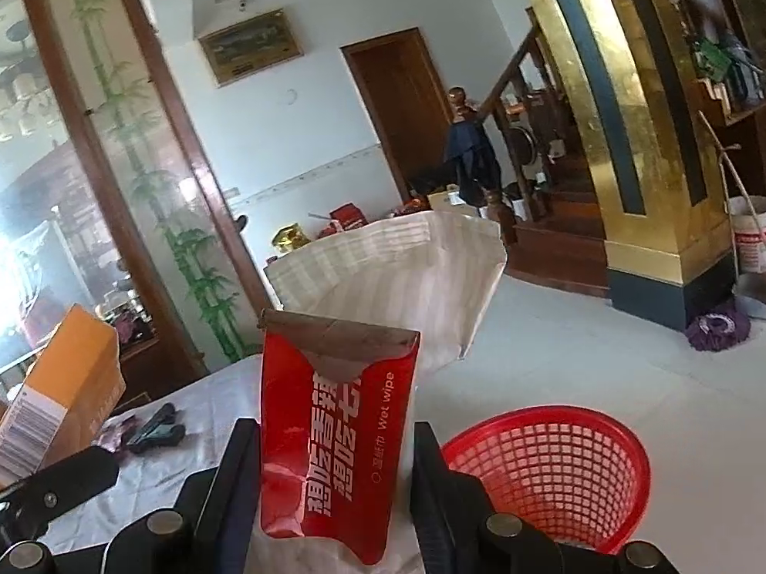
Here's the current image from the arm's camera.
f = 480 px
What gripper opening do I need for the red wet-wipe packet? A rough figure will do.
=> It measures about 0.03 m.
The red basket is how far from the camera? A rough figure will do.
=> It's about 0.40 m away.
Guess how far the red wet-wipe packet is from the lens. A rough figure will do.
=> 0.11 m from the camera.
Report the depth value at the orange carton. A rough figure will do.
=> Somewhere near 0.18 m.
